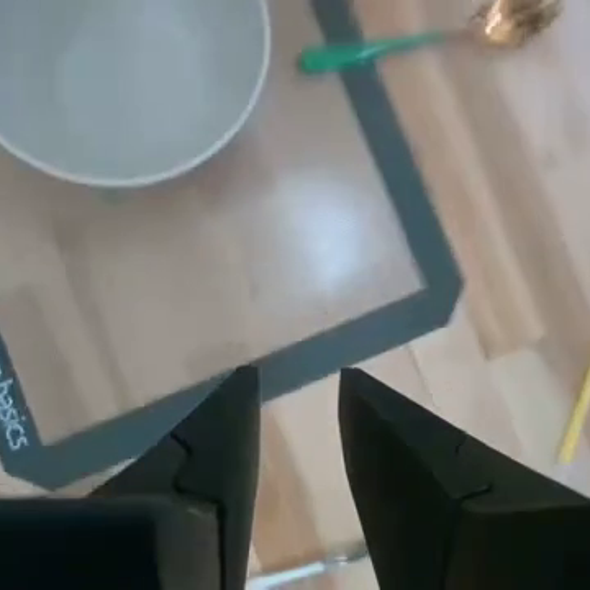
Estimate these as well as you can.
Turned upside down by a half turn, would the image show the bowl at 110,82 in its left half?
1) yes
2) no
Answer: 2
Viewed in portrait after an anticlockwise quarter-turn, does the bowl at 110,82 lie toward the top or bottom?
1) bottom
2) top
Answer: 1
